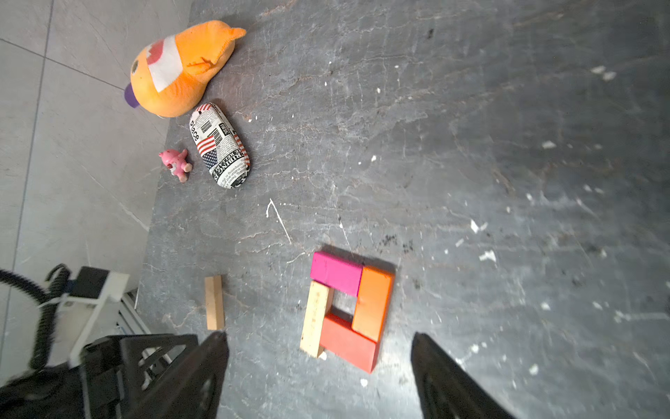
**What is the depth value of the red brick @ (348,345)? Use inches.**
Approximately 9 in.

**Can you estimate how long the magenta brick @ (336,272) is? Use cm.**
About 6 cm.

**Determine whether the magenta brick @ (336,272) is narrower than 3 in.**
yes

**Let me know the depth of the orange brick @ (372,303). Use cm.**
The depth is 23 cm.

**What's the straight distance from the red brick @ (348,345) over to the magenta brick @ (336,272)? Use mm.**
That's roughly 68 mm.

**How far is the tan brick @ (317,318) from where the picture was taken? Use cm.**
The tan brick @ (317,318) sits about 26 cm away.

